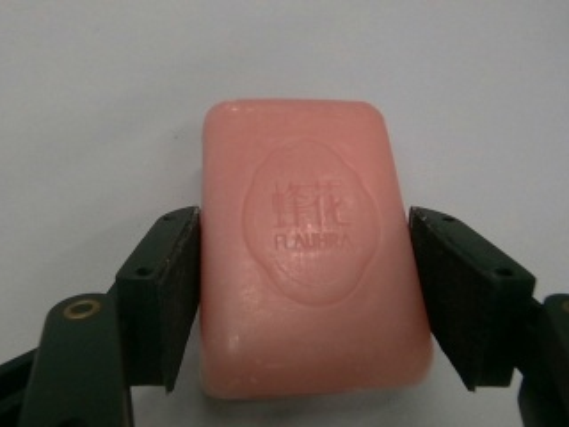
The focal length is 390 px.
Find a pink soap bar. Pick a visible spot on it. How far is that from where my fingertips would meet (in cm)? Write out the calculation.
Where the fingertips would meet: pixel (296, 239), depth ~ 11.4 cm
Pink soap bar: pixel (313, 324), depth ~ 7.5 cm
Ahead = object depth - fingertip depth = 7.5 - 11.4 = -3.9 cm
Right of the fingertips ~ 0.0 cm
Down from the fingertips ~ 1.4 cm
Straight-line distance = sqrt(ahead**2 + right**2 + down**2) = sqrt((-3.9)**2 + 0.0**2 + 1.4**2) = 4.1 cm
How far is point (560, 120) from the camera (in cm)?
14.9
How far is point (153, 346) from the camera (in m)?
0.067
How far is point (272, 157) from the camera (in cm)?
8.6
